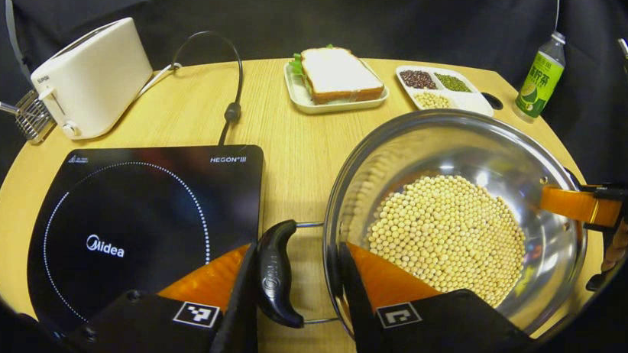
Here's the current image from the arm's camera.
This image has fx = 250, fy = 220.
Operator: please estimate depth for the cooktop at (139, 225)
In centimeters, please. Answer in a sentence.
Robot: In camera coordinates, the cooktop at (139, 225) has a depth of 15.0 cm.
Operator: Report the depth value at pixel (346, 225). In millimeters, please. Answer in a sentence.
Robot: The z-distance from the camera to pixel (346, 225) is 174 mm.
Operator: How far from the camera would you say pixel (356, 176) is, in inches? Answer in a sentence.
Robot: Pixel (356, 176) has a depth from the camera of 6.7 in.
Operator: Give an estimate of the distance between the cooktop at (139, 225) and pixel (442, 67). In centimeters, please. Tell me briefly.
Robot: Straight-line distance, the cooktop at (139, 225) to pixel (442, 67): 53.7 cm.
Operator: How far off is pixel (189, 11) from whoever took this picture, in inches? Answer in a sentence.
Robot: The distance from the camera to pixel (189, 11) is 13.4 in.
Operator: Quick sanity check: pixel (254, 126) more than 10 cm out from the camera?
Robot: yes
